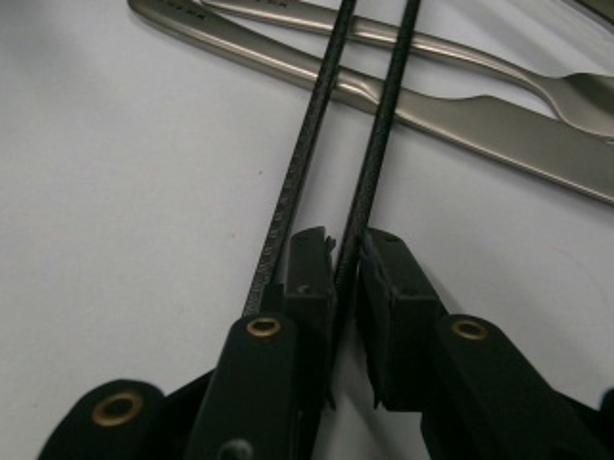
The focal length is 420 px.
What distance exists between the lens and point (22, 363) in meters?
0.112

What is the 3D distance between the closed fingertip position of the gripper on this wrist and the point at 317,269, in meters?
0.033

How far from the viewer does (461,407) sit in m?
0.054

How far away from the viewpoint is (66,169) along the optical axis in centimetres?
13.6

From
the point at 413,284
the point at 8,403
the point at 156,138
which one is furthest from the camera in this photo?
the point at 156,138

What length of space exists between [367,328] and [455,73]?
0.324ft

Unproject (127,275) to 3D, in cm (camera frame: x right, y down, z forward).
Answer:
(-5.2, 1.3, 12.0)

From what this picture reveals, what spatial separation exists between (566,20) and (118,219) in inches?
6.46

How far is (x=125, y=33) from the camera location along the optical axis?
0.523 ft

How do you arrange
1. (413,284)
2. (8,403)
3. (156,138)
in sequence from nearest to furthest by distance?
1. (413,284)
2. (8,403)
3. (156,138)

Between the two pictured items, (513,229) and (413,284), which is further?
(513,229)

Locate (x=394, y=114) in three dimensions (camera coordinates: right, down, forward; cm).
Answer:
(2.7, -3.6, 13.1)

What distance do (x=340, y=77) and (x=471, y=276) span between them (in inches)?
2.94

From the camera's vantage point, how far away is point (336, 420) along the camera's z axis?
10.0 cm

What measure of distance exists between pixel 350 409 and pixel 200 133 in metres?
0.096

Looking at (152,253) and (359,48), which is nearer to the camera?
(152,253)

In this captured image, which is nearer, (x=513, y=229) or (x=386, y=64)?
(x=513, y=229)

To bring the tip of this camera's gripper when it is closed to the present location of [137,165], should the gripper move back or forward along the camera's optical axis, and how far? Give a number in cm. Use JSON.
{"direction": "forward", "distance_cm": 2.2}

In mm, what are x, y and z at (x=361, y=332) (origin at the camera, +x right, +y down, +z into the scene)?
(11, 21, 87)

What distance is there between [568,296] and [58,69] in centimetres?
18.5

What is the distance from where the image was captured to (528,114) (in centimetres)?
12.5

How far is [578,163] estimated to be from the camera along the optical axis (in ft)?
0.384

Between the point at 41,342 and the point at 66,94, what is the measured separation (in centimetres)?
8.9

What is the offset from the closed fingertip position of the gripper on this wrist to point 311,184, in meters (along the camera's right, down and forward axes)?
(-0.006, -0.020, 0.014)

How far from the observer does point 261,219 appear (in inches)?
4.85

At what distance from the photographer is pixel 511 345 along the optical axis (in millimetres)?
62

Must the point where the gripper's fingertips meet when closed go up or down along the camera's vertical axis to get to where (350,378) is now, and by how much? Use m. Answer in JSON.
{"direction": "down", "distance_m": 0.030}
